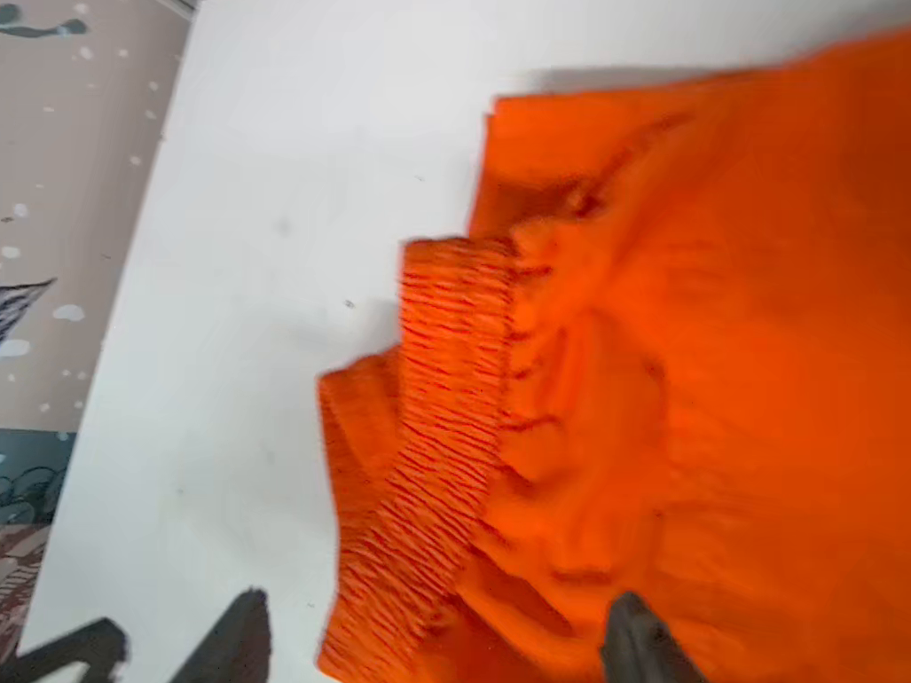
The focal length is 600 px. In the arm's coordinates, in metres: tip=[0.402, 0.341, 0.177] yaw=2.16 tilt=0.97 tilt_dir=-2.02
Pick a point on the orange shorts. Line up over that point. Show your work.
Orange shorts: at (804, 371)
Going straight down, the gripper lands at: (687, 549)
Offset right in the image ≈ 0.045 m
Offset up in the image ≈ 0.054 m
Image right, in the arm's axes = (cos(yaw), sin(yaw)) = (cos(2.16), sin(2.16)) = (-0.556, 0.831)
Image up, in the arm's axes = (-sin(yaw), cos(yaw)) = (-0.831, -0.556)
Move = offset right × image right + offset up × image up = 0.045 × (-0.556, 0.831) + 0.054 × (-0.831, -0.556) = (-0.070, 0.007) m
Target = tip + move = (0.402, 0.341) + (-0.070, 0.007) = (0.332, 0.348) m
Length of the move = √((-0.070)² + 0.007²) = 0.070 m
Lined up already (within 0.02 m)? 0.070 ≥ 0.02, so no
